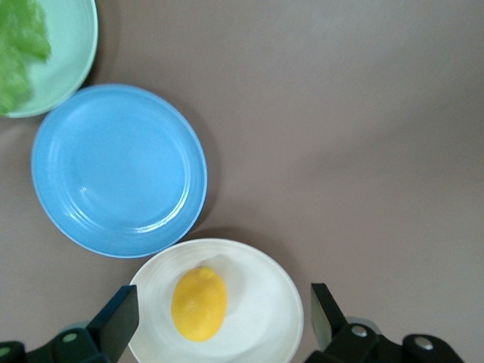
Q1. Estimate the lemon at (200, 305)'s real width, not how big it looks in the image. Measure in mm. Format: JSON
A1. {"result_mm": 61}

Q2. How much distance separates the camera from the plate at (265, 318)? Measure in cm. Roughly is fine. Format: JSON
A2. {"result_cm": 37}

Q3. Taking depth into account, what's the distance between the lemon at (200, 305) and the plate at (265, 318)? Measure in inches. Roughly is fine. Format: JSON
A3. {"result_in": 4}

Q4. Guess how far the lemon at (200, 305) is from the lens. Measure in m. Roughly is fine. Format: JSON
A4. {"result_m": 0.31}

